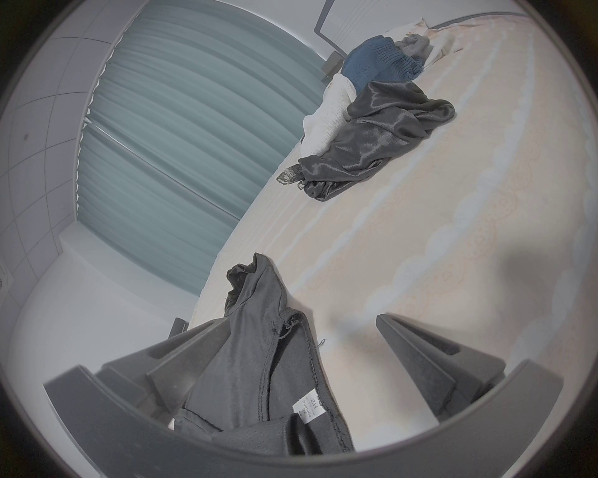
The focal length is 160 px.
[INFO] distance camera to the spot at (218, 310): 0.449 metres
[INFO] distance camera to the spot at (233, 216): 1.670 metres
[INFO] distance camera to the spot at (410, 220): 0.110 metres
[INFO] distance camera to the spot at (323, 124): 0.224 metres
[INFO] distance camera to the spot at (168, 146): 1.176 metres
